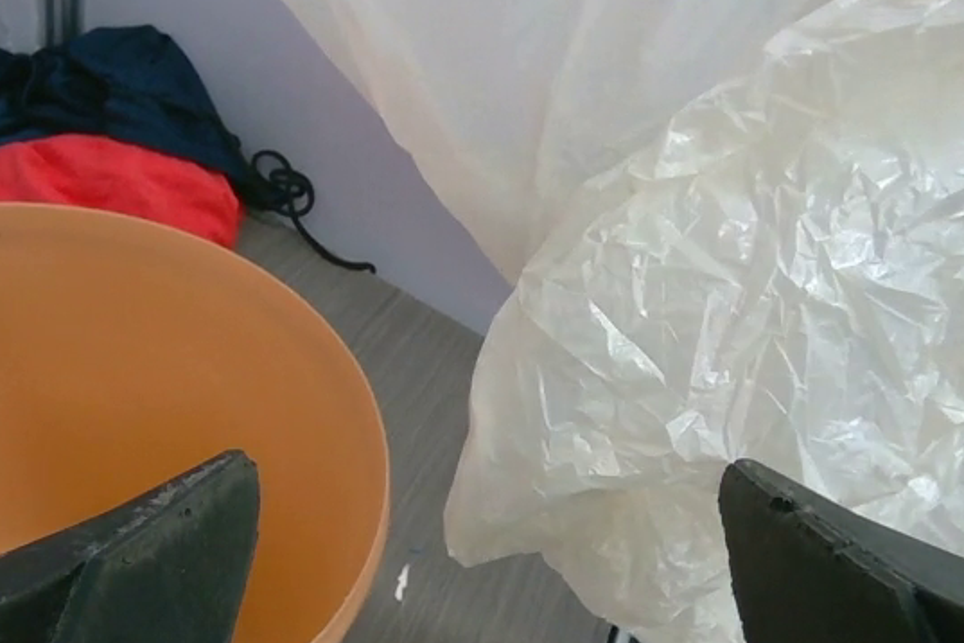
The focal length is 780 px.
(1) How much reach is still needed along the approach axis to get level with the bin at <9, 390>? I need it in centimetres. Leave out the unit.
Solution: 14.7
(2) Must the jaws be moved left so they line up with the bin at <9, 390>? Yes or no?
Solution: yes
